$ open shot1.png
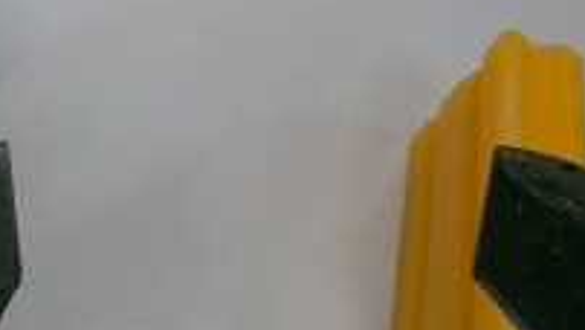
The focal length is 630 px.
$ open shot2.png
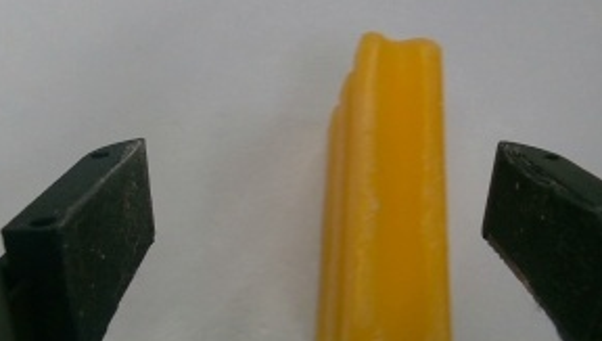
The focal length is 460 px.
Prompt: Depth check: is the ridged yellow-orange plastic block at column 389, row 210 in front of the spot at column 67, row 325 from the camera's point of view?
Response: No

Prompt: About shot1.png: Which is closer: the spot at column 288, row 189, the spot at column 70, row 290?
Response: The spot at column 70, row 290

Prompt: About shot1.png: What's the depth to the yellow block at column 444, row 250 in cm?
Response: 20.2 cm

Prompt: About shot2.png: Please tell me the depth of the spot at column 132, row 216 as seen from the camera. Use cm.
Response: 9.4 cm

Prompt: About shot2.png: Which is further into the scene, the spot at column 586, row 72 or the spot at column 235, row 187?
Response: The spot at column 586, row 72

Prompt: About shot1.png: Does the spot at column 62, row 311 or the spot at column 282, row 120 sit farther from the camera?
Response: The spot at column 282, row 120

